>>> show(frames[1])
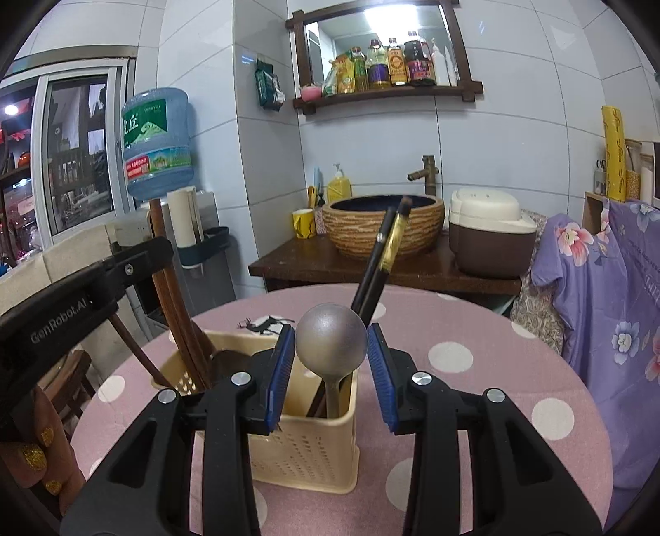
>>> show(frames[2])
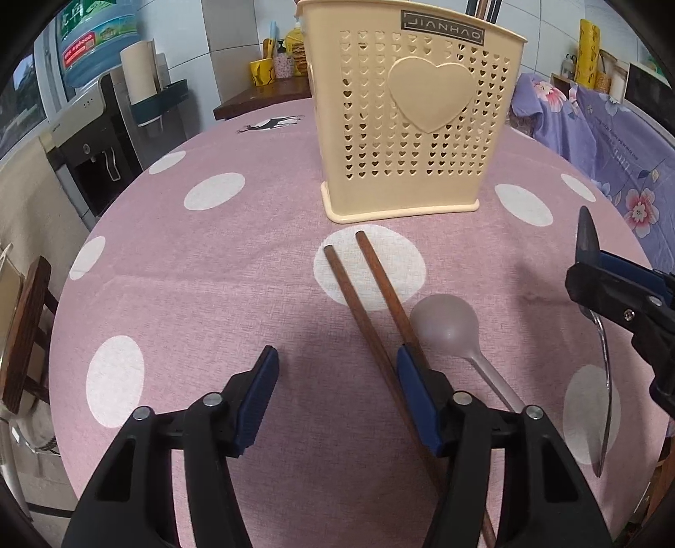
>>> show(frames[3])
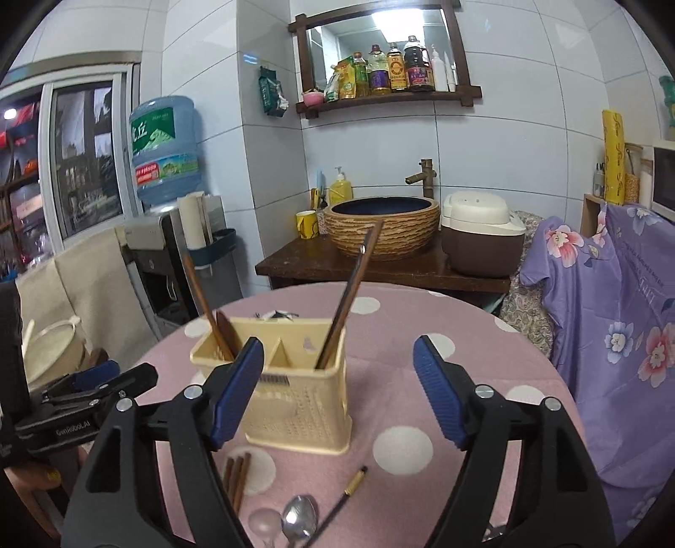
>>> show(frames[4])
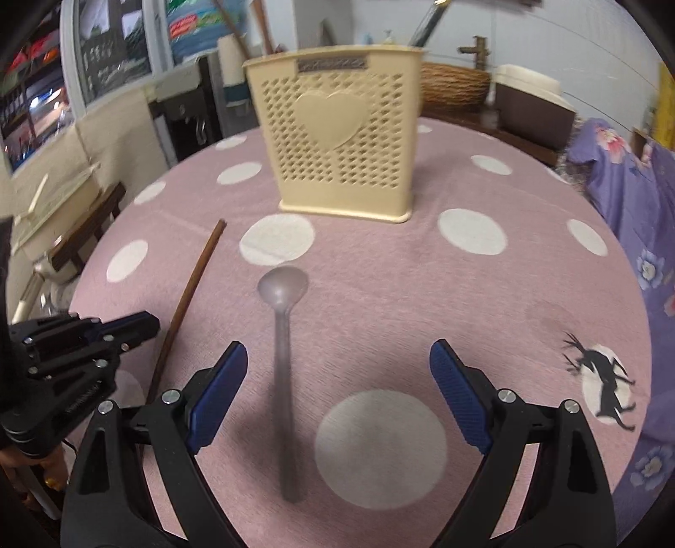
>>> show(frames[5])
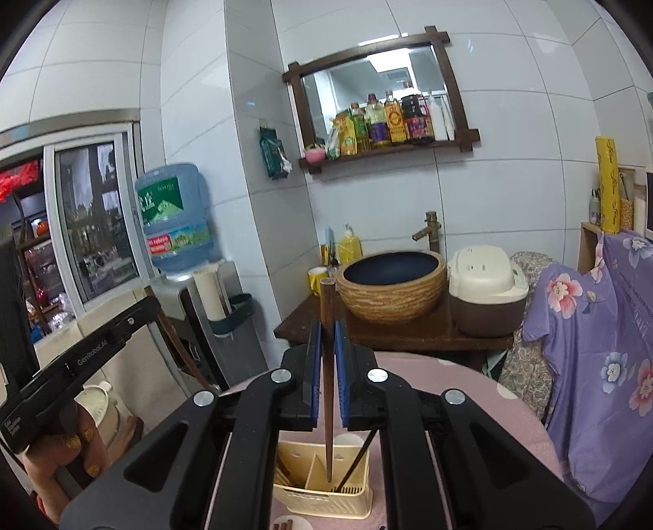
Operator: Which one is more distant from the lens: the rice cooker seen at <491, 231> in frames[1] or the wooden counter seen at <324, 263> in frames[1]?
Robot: wooden counter
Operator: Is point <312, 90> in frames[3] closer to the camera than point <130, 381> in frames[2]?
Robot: no
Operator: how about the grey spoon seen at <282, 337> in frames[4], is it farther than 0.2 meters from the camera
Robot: no
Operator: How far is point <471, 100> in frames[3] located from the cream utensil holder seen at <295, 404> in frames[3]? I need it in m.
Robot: 1.081
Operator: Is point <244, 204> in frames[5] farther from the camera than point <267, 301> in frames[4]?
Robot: yes
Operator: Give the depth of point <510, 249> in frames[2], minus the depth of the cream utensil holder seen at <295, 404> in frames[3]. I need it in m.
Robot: -0.045
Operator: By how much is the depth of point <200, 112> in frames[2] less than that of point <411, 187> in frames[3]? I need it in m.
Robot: 0.418
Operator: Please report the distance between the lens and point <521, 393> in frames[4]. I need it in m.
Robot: 0.119
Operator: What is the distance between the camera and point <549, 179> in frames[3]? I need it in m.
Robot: 0.755
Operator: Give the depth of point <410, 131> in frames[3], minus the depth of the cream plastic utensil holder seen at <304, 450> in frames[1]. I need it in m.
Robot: 0.780
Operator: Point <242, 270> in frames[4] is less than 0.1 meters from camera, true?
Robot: no
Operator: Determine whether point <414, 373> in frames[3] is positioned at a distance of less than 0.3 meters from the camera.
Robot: no
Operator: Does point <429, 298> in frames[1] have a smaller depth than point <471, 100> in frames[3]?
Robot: yes
